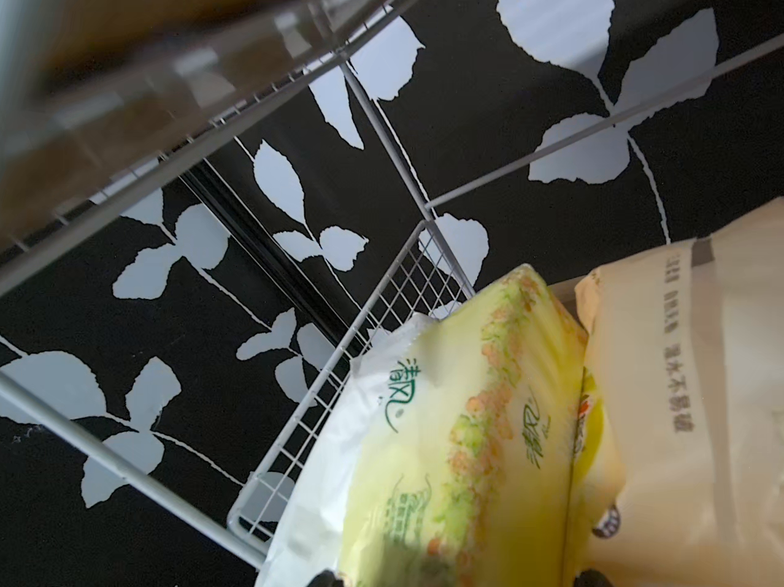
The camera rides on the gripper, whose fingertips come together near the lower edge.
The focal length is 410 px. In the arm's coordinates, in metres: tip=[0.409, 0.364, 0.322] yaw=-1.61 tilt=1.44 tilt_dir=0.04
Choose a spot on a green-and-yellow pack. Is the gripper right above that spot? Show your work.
Green-and-yellow pack: at (462, 483)
Spot straight below the gripper: (454, 586)
Offset right in the picture ~ 0.007 m
Offset up in the picture ~ 0.017 m
Picture right, in the arm's axes = (cos(yaw), sin(yaw)) = (cos(-1.61), sin(-1.61)) = (-0.039, -0.999)
Picture up, in the arm's axes = (-sin(yaw), cos(yaw)) = (0.999, -0.039)
Move = offset right * picture right + offset up * picture up = 0.007 * (-0.039, -0.999) + 0.017 * (0.999, -0.039) = (0.017, -0.008) m
Goal = tip + move = (0.409, 0.364) + (0.017, -0.008) = (0.426, 0.356) m
Length of the move = sqrt(0.017**2 + (-0.008)**2) = 0.019 m
Lined up (within 0.02 m)? 0.019 < 0.02, so yes
